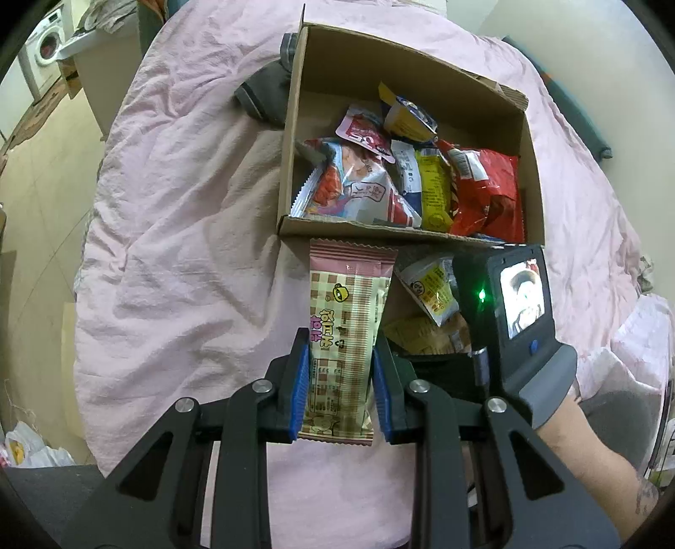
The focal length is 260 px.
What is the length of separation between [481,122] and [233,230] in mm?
339

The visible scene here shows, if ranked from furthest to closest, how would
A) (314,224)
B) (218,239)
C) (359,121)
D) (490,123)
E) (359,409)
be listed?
(490,123), (359,121), (218,239), (314,224), (359,409)

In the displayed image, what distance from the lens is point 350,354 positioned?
0.341 ft

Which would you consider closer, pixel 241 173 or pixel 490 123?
pixel 241 173

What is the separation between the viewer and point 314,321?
0.107m

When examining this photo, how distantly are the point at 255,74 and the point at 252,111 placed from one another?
0.068 m

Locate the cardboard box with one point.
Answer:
[291,169]

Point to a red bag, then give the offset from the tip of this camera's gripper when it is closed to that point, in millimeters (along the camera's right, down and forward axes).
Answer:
(485, 190), offset (133, -108, 70)

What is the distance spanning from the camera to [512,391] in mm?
104

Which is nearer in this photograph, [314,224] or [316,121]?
[314,224]

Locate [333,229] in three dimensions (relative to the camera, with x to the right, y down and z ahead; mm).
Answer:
(-4, -30, 188)

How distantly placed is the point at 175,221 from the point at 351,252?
7.23 inches

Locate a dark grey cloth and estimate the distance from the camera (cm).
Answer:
[266, 97], 25.2 cm

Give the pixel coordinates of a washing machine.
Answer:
(42, 63)

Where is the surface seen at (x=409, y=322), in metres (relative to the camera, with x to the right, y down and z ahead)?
(0.059, 0.043, 0.213)

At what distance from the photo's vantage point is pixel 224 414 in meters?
0.067

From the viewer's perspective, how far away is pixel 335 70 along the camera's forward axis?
210mm

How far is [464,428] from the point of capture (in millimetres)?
61

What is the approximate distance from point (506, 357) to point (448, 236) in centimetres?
10.2

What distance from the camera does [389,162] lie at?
211 mm

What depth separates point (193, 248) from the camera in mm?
197
